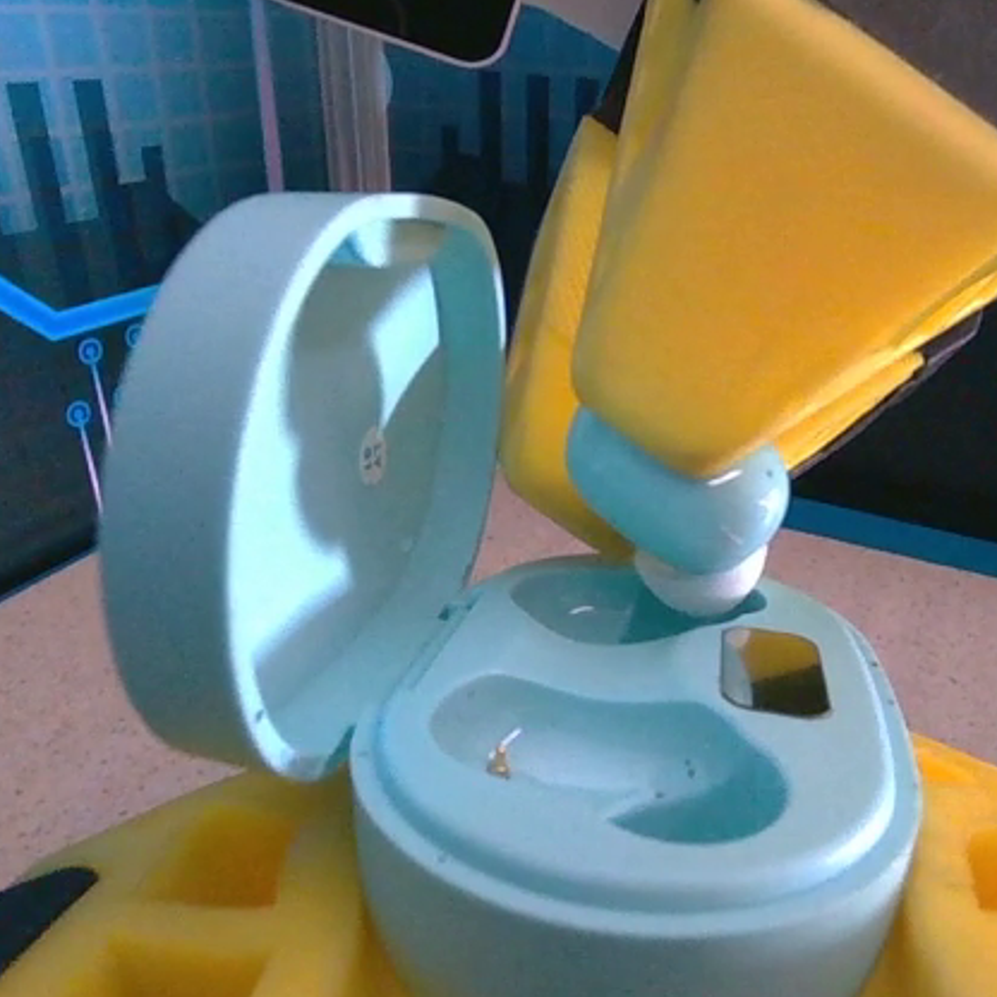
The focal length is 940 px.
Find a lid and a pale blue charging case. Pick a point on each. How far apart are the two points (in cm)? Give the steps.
Lid: at (377, 307), depth ≈ 7.6 cm
Pale blue charging case: at (595, 830), depth ≈ 5.4 cm
Gap across the image ≈ 3.8 cm
Depth gap = 7.6 - 5.4 = 2.2 cm
Straight-line distance = √(gap across the image² + depth gap²) = √(3.8² + 2.2²) = 4.4 cm
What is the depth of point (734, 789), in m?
0.06
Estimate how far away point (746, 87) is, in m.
0.07
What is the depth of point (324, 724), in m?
0.07
